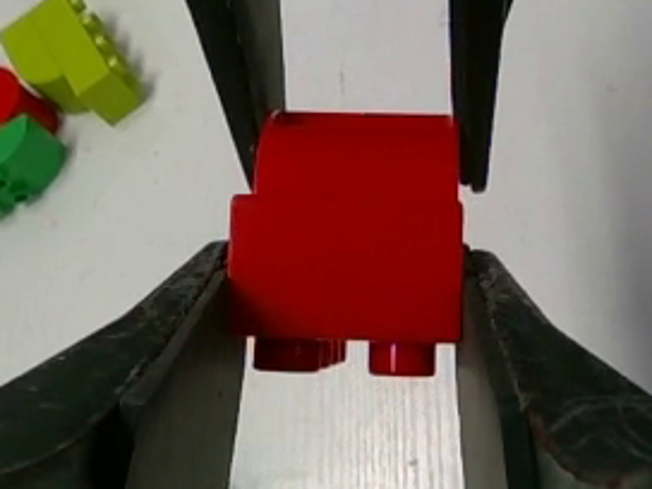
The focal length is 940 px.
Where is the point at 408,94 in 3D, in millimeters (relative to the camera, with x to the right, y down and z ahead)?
(36, -66, 408)

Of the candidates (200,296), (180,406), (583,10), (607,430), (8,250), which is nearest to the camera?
(607,430)

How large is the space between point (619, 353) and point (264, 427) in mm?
139

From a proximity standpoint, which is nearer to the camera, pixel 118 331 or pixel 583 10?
pixel 118 331

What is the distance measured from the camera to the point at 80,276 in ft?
1.411

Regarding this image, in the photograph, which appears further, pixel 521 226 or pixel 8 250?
pixel 8 250

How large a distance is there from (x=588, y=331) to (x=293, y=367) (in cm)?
23.7

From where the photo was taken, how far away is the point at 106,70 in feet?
1.405

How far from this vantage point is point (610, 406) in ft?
0.274

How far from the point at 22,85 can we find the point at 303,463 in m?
0.221

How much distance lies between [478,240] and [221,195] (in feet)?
0.388

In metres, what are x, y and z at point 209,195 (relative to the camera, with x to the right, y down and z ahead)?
(-0.051, -0.022, 0.423)

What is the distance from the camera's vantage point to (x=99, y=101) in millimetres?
438

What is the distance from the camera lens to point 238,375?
0.447 ft

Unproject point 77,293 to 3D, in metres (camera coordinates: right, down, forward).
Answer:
(-0.109, 0.021, 0.427)

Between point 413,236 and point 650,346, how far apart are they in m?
0.237

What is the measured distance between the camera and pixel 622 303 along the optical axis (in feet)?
1.139

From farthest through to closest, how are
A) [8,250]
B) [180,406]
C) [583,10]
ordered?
[8,250]
[583,10]
[180,406]

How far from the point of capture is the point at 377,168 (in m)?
0.142

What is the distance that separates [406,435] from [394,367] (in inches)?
9.16

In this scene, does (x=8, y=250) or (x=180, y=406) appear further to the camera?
(x=8, y=250)

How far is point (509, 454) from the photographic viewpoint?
7.6cm

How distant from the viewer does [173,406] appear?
0.096 m
